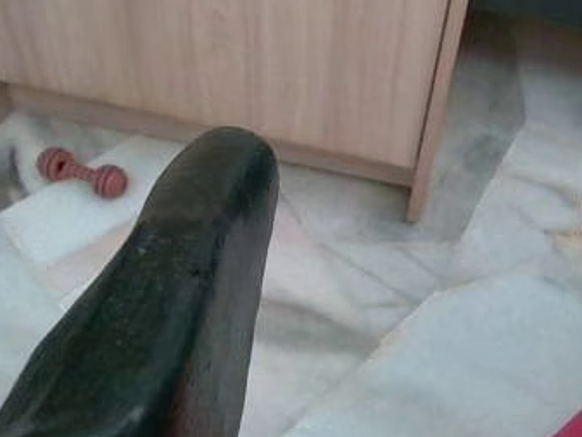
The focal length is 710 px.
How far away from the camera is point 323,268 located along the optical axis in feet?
2.640

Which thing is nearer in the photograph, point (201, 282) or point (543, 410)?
point (201, 282)

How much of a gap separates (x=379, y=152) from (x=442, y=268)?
0.504ft

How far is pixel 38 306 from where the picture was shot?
76.7 cm

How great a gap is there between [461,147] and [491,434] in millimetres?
407

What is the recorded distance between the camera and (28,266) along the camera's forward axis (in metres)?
0.799

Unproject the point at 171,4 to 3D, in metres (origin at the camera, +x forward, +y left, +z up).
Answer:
(0.718, 0.121, 0.218)

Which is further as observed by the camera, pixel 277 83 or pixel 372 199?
pixel 372 199

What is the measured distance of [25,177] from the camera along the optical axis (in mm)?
884

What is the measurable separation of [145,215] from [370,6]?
617 millimetres

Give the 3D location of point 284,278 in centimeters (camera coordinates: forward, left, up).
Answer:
(79.4, 0.6, -6.5)

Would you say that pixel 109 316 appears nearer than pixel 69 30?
Yes

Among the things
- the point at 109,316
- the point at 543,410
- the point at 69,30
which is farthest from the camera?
the point at 69,30

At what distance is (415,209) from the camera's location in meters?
0.834

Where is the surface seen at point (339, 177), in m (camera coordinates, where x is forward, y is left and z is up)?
(0.900, -0.062, 0.054)

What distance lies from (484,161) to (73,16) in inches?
21.10

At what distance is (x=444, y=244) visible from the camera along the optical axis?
0.831 metres

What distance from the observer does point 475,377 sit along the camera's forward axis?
719 millimetres

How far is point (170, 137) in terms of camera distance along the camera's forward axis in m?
0.900

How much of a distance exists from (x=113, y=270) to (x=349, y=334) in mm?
693

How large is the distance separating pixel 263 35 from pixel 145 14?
0.126m

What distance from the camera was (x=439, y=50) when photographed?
0.669 metres

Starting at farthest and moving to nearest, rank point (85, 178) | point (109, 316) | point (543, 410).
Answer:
point (85, 178), point (543, 410), point (109, 316)
